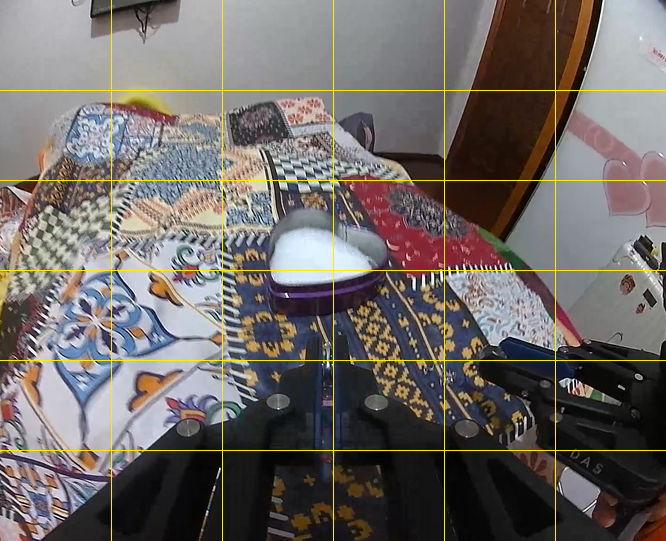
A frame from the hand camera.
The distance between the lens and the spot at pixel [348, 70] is 130.5 centimetres.
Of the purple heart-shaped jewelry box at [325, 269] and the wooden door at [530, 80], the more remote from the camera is the wooden door.
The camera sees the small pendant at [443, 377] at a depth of 18.8 centimetres.
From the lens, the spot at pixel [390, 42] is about 124.8 centimetres away.
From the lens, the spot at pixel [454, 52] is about 141.6 centimetres away.
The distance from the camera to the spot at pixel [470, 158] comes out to 180.8 centimetres.
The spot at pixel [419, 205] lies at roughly 35.0 centimetres from the camera.
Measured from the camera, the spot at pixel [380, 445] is 6.5 centimetres away.
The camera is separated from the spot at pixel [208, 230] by 26.1 centimetres.
